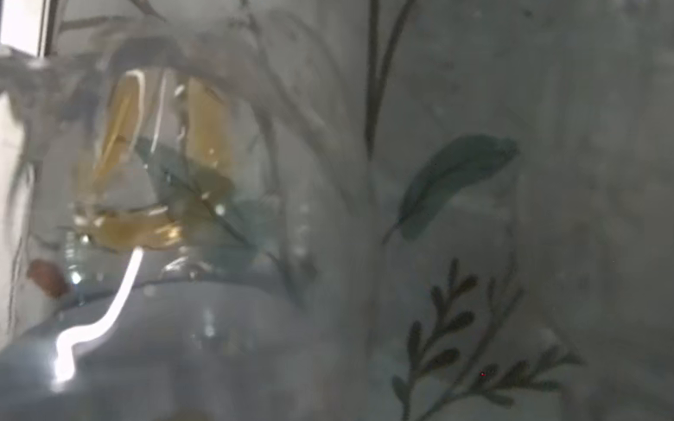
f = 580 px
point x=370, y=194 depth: 0.12 meters
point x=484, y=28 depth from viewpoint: 0.11 meters
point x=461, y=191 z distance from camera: 0.12 meters
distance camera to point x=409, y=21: 0.11 meters
